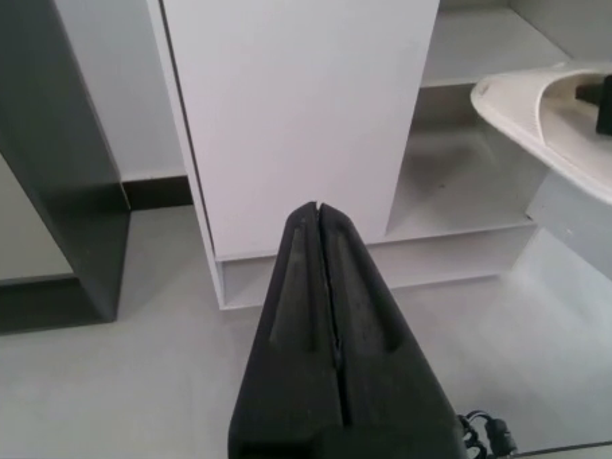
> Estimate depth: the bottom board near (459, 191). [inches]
30.0 in
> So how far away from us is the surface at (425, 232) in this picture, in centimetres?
71.1 cm
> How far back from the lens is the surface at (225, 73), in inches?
17.9 in
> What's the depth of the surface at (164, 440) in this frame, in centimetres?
61.8 cm
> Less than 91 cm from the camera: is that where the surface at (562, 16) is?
yes
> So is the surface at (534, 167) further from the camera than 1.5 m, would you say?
no
